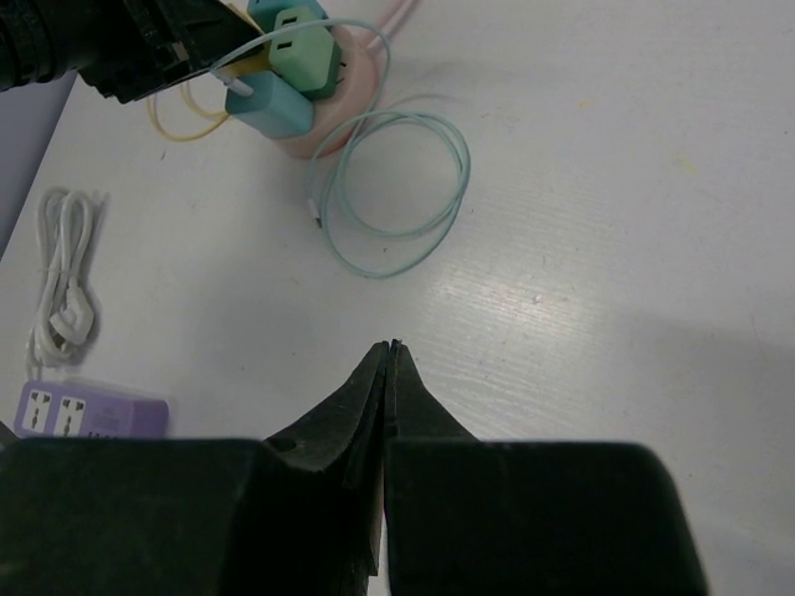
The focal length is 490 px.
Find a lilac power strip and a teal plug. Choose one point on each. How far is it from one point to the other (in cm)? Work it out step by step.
Lilac power strip: at (54, 409), depth ≈ 41.1 cm
Teal plug: at (277, 111), depth ≈ 32.6 cm
Offset across the image ≈ 30.7 cm
Depth offset = 41.1 − 32.6 = 8.5 cm
Straight-line distance = √(offset across the image² + depth offset²) = √(30.7² + 8.5²) = 31.9 cm
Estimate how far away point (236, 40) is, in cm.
31.3
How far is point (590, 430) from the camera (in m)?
0.26
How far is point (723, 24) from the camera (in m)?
0.27
